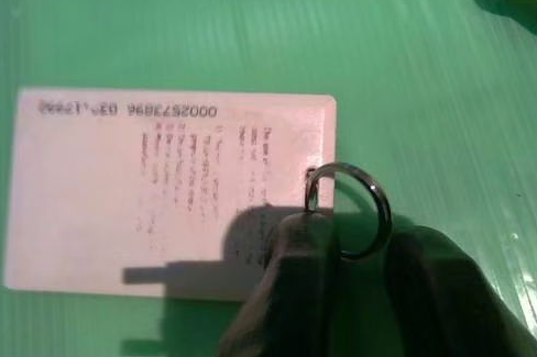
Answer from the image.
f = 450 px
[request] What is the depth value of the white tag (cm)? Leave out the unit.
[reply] 12.0
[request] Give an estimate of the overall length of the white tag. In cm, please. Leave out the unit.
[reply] 8.2
